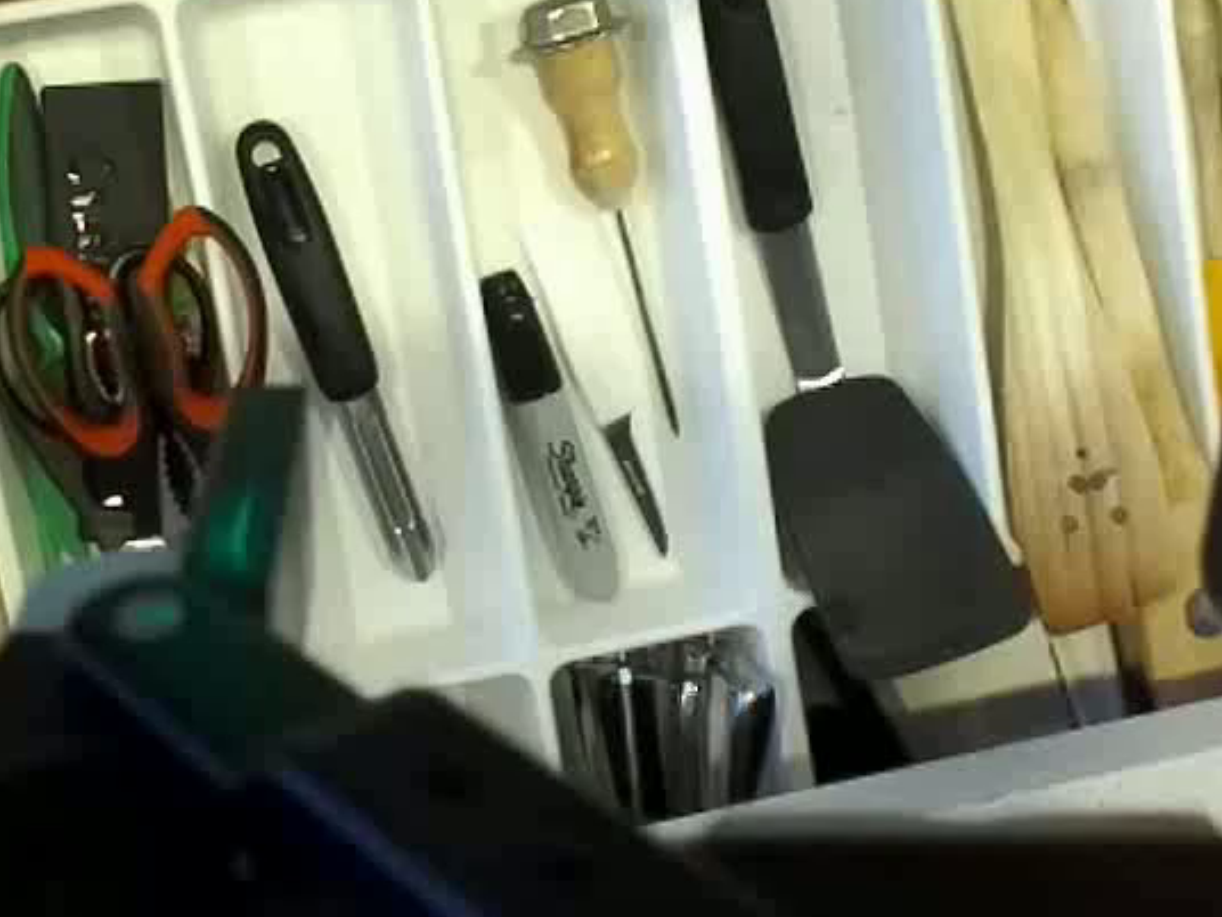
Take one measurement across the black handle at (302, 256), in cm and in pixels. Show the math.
Real size ≈ 11.1 cm
Edge pixels: (254, 125), (355, 398)
Size in pixels = √((355 - 254)² + (398 - 125)²) = 291 px
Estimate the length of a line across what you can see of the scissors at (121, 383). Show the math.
Real size ≈ 9.8 cm
Edge pixels: (5, 412), (264, 349)
Size in pixels = √((264 - 5)² + (412 - 349)²) = 267 px
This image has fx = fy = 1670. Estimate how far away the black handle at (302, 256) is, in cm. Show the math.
Depth = focal length × real size / size in pixels = 1670 × 11.1 / 291 = 63.7 cm
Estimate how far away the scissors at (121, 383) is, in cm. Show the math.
Depth = focal length × real size / size in pixels = 1670 × 9.8 / 267 = 61.3 cm
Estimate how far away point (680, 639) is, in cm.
64.4
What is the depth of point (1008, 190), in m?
0.64
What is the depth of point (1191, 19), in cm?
65.0
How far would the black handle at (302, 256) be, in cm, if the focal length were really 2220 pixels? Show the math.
Depth = focal length × real size / size in pixels = 2220 × 11.1 / 291 = 84.7 cm
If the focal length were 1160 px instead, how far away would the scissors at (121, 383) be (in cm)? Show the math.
Depth = focal length × real size / size in pixels = 1160 × 9.8 / 267 = 42.6 cm
